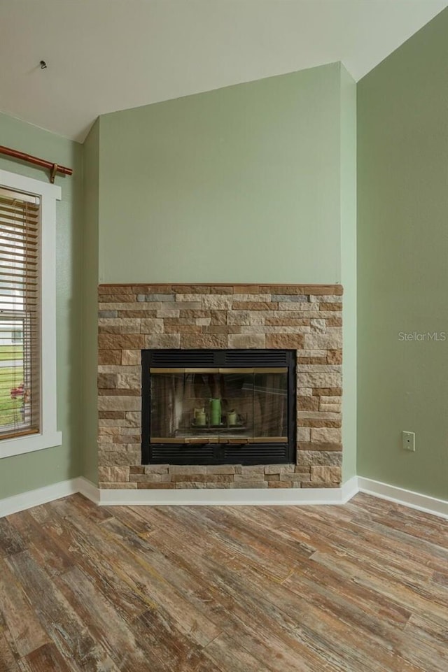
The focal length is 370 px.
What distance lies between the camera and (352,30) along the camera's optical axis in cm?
207

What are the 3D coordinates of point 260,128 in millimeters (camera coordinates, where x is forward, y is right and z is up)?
(2322, 229, 1319)

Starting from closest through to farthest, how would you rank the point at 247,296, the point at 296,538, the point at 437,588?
the point at 437,588 → the point at 296,538 → the point at 247,296

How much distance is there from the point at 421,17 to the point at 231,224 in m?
1.59

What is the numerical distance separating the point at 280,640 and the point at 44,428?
1.83 m

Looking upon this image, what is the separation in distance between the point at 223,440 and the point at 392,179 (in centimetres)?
199

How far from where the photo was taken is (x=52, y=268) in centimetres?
244

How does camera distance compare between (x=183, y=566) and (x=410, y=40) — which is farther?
(x=410, y=40)

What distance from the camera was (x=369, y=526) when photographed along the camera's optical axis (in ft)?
6.69

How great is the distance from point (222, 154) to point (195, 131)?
228 millimetres

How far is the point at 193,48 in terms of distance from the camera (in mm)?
1997

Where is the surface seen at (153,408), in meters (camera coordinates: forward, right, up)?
(2.37, -0.45, -0.47)

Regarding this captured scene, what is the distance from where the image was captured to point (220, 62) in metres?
2.12

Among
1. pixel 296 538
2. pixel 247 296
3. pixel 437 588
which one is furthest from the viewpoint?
pixel 247 296

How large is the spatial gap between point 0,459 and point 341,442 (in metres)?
2.09

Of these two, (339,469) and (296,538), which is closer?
(296,538)

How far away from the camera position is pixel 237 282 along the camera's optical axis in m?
2.31

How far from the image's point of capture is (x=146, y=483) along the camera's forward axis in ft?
7.56

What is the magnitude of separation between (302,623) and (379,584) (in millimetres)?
437

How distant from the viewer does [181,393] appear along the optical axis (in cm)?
241

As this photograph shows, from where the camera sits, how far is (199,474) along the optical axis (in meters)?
2.32

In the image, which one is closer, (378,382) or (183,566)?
(183,566)

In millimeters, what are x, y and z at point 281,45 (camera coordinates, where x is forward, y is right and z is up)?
(2074, 327, 1650)
